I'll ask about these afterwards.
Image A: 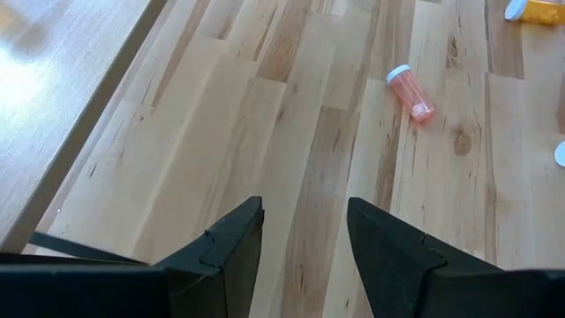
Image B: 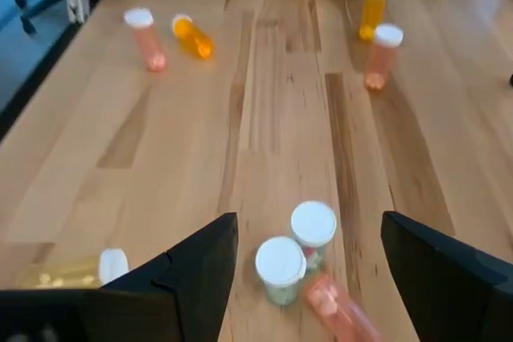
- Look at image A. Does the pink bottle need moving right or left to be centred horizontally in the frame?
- left
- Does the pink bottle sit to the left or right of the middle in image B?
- right
